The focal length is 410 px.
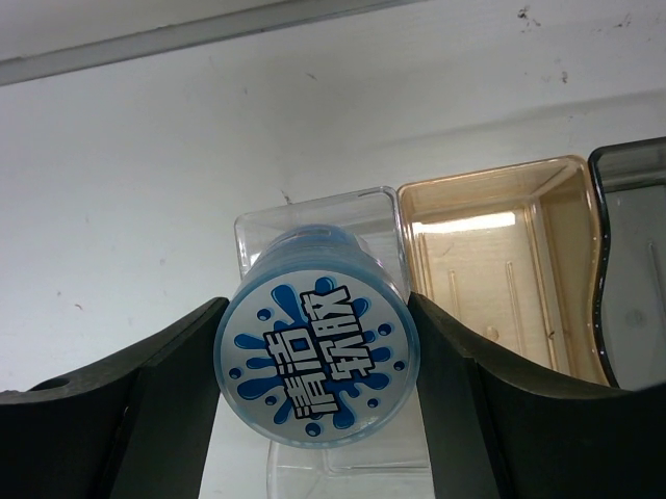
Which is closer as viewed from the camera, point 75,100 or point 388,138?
point 388,138

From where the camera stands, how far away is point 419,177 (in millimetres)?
248

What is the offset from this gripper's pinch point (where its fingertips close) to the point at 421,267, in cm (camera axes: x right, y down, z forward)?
(5.6, -1.0, 9.4)

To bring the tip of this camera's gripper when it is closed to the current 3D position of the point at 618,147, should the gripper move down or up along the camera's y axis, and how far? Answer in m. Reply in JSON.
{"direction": "up", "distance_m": 0.062}

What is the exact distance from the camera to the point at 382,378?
0.403 ft

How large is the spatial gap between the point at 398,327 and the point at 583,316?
12.3 cm

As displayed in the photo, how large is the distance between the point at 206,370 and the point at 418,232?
160mm

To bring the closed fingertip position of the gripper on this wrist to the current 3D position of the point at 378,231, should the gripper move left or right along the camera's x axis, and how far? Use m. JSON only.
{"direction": "right", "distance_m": 0.024}

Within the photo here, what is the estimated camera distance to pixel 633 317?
8.55 inches

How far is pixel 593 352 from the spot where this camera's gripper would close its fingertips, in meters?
0.128

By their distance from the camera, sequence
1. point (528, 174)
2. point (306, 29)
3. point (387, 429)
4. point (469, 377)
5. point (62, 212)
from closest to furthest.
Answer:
1. point (469, 377)
2. point (528, 174)
3. point (387, 429)
4. point (306, 29)
5. point (62, 212)

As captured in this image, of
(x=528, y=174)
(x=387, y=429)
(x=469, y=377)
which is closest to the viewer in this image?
(x=469, y=377)

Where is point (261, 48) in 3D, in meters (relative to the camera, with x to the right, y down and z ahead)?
(-0.050, -0.139, 0.278)

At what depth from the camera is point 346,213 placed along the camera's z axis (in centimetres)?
18.4

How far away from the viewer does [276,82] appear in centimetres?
27.3

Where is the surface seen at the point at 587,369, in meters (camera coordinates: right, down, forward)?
(0.125, 0.058, 0.202)

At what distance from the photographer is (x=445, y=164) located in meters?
0.245

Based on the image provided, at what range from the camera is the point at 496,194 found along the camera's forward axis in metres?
0.227

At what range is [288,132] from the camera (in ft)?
0.881

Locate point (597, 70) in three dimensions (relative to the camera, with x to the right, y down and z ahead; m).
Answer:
(0.149, -0.104, 0.231)

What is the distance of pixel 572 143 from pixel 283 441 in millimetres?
219

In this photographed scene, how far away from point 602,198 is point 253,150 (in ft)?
0.657

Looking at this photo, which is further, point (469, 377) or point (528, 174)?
point (528, 174)

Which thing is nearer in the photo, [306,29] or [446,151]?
[446,151]

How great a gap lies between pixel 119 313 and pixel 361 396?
226mm

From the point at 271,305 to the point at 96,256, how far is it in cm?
23.3

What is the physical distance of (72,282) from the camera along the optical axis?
0.295 m
